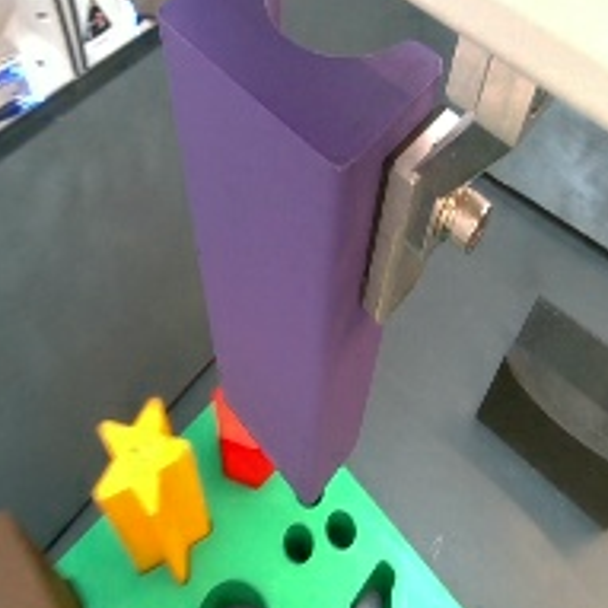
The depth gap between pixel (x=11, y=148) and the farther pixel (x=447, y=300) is 15.8 centimeters.
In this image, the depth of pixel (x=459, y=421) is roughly 46.4 centimeters.
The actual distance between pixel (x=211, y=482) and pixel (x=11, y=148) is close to 24.8 centimeters.
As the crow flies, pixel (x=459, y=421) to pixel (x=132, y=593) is 29.8 centimeters.
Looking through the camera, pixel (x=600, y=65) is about 6.3 centimeters away.
